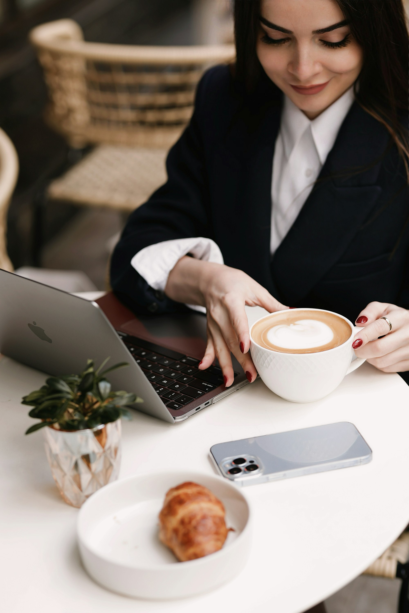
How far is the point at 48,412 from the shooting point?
60 cm

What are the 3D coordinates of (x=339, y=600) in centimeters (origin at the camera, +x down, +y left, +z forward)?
(67, -31, 141)

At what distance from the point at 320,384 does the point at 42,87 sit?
9.61 feet

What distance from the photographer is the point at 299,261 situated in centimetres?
119

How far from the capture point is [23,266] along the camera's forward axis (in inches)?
118

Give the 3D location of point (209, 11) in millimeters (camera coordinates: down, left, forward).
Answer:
(-2599, -41, 5430)

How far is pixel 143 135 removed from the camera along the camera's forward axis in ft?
8.15

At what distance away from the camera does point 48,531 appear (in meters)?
0.63

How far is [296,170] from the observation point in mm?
1215

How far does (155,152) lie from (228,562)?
2.22m

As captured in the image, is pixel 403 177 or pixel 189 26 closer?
pixel 403 177

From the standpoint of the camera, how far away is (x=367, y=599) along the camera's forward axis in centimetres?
141

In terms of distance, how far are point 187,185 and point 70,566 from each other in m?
0.90

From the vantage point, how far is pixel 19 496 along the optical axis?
0.68m

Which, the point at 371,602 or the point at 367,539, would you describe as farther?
the point at 371,602

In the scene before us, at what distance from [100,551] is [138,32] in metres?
4.75

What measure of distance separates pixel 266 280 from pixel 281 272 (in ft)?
0.12

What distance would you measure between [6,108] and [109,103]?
0.76m

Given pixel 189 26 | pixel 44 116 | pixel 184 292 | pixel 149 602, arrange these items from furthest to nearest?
1. pixel 189 26
2. pixel 44 116
3. pixel 184 292
4. pixel 149 602

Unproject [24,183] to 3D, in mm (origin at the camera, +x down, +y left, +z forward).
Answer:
(-616, 897, 3078)

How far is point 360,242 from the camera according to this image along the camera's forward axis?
1177mm

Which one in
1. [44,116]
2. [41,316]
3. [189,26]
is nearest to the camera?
[41,316]

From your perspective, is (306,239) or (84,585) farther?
(306,239)
